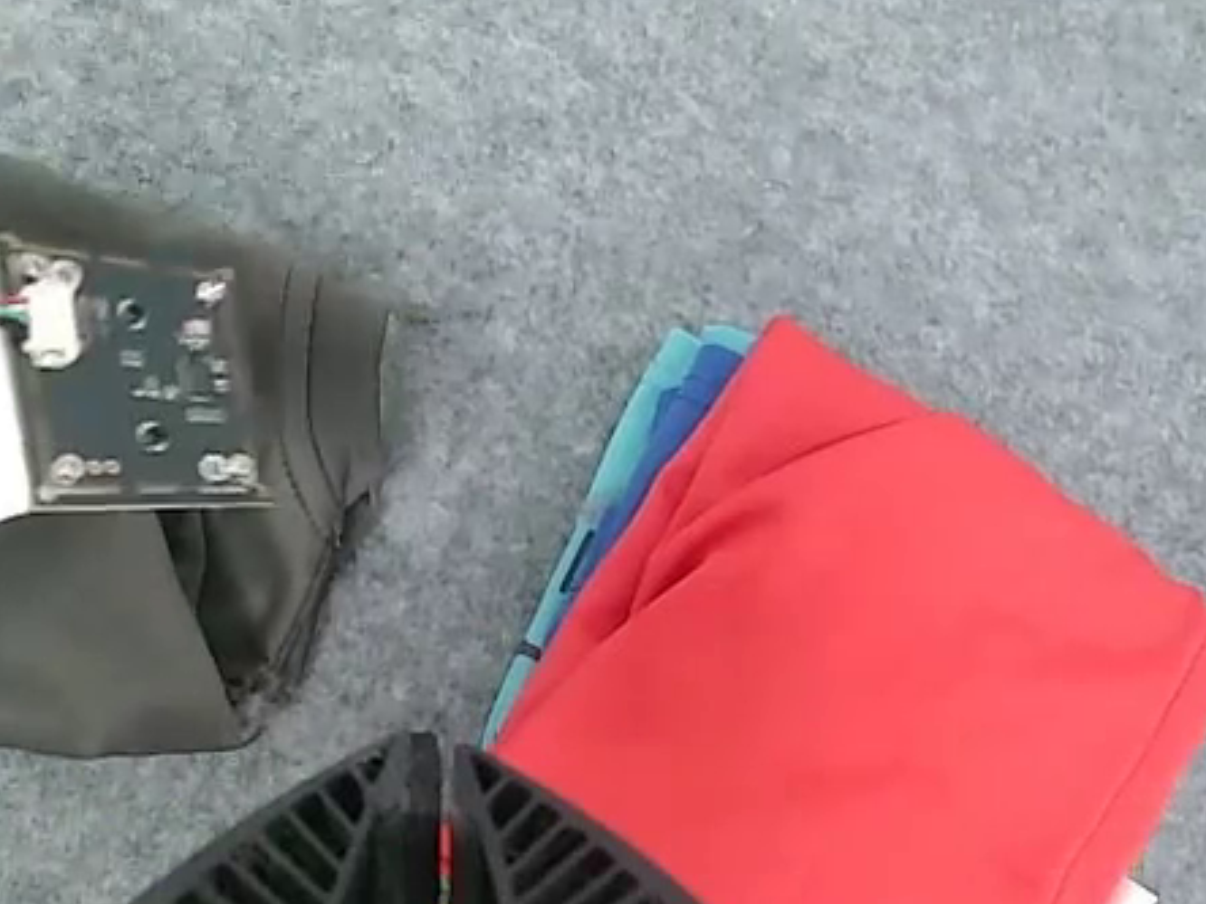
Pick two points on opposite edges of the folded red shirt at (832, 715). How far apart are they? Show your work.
Physical size ≈ 15.5 cm
Edge pixels: (563, 561), (1121, 881)
Apparent size = √((1121 − 563)² + (881 − 561)²) = 643 px
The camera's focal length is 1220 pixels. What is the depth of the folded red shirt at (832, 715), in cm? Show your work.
Depth = focal length × physical size ÷ apparent size = 1220 × 15.5 ÷ 643 = 29.4 cm
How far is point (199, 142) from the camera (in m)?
0.319
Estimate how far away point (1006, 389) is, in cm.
39.2
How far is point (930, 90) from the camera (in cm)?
39.5
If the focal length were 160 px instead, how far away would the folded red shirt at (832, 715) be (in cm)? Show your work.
Depth = focal length × physical size ÷ apparent size = 160 × 15.5 ÷ 643 = 3.9 cm
